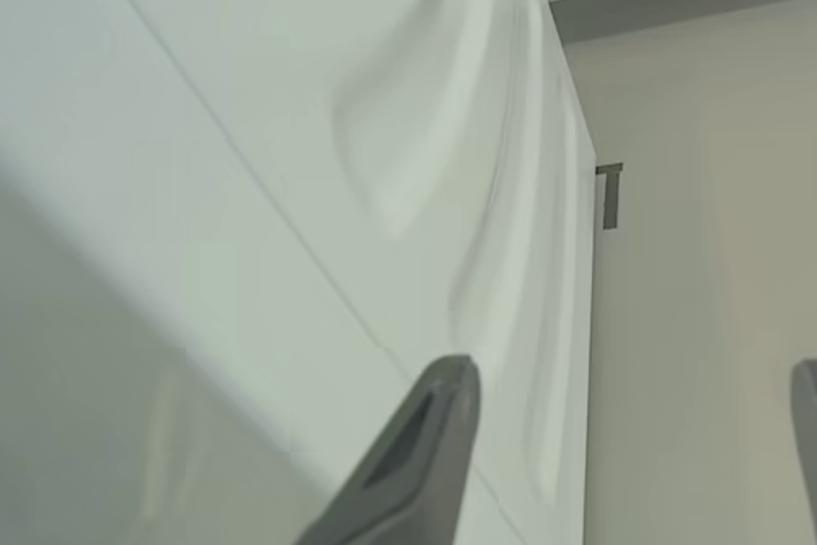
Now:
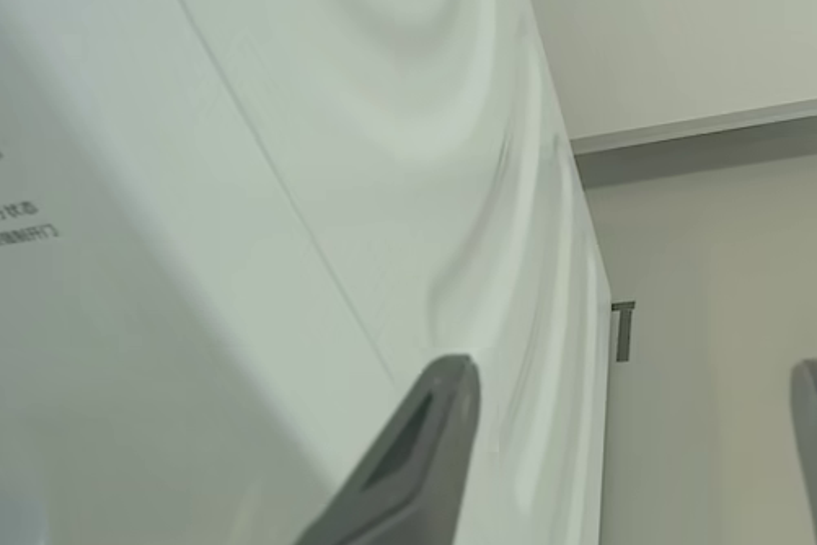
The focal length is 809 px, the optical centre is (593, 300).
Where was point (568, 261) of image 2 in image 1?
[538, 110]
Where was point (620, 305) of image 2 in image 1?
[605, 168]
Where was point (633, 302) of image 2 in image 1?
[620, 164]
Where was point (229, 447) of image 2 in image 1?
[16, 306]
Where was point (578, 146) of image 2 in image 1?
out of view
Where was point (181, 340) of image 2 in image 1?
out of view
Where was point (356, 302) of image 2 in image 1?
[208, 109]
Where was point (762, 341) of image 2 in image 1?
[764, 201]
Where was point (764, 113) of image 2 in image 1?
out of view
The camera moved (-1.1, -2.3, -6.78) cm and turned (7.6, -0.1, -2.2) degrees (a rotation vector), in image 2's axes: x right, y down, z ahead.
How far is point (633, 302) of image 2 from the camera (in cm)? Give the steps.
Same point in image 1: (620, 164)
Lens distortion: small
Without the rotation = (620, 164) rotated by (-7.6, 0.1, 2.2) degrees = (624, 274)
Parallax in y = 274 - 302 = -28 px
Pixels from centre = 274 - 300 = -26 px
Depth = (focal length * move down - pixels from centre * move ahead) / parallax = (809 * (-2.3) - (-26) * (-6.78)) / (-28) = (-1860.7 - 176.28) / (-28) = -2036.98 / (-28) = 72.7 cm
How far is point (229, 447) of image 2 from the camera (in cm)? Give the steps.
Same point in image 1: (16, 306)
Lens distortion: small
Without the rotation = (16, 306) rotated by (-7.6, 0.1, 2.2) degrees = (12, 392)
Parallax in x = 12 - 229 = -217 px
Pixels from centre = 12 - 593 = -581 px
Depth = (focal length * move right - pixels from centre * move ahead) / parallax = (809 * (-1.1) - (-581) * (-6.78)) / (-217) = (-889.9 - 3939.18) / (-217) = -4829.08 / (-217) = 22.3 cm
